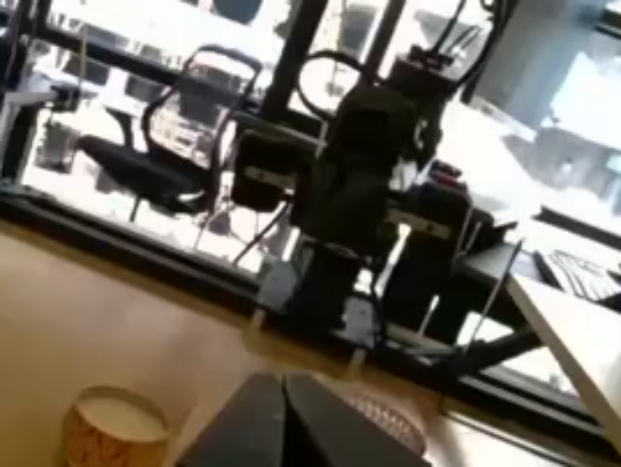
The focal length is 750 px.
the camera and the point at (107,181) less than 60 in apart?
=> no
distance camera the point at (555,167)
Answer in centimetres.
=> roughly 352.2 cm
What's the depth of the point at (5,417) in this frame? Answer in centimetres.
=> roughly 42.4 cm
